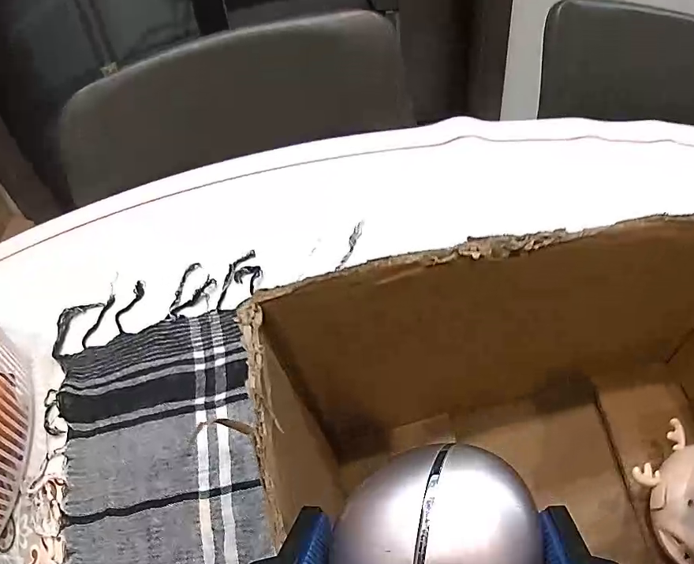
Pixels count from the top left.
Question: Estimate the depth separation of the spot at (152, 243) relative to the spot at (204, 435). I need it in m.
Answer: 0.125 m.

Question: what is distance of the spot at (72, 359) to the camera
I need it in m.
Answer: 0.351 m.

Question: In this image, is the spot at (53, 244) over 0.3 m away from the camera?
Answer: Yes.

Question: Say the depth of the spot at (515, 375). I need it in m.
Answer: 0.237 m.

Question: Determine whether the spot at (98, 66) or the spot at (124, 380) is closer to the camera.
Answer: The spot at (124, 380).

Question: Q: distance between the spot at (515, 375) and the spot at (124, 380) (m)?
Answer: 0.273 m.

